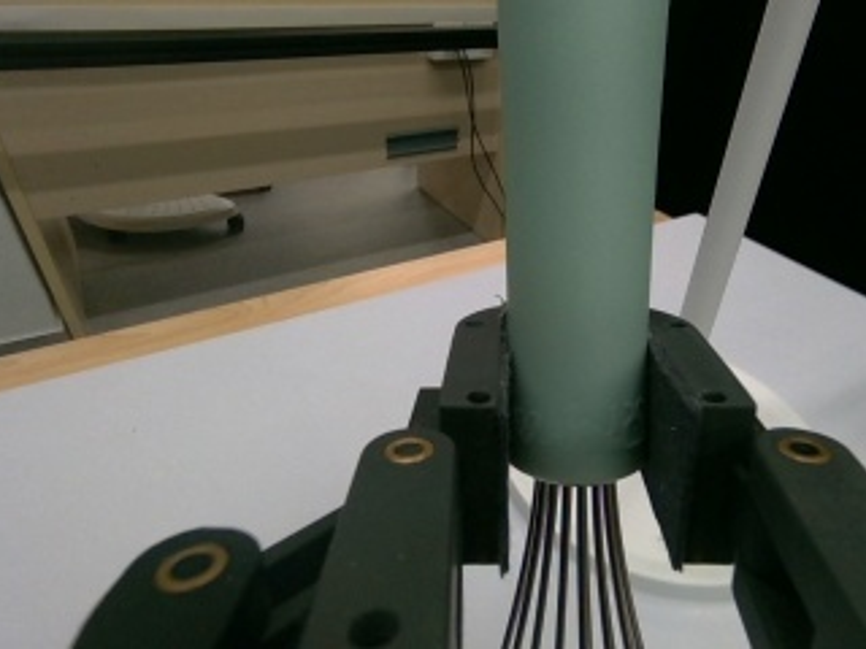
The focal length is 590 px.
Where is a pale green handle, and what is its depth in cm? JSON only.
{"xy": [583, 47], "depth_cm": 7.8}
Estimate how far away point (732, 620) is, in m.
0.285
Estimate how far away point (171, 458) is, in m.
0.341
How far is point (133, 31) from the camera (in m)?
1.074
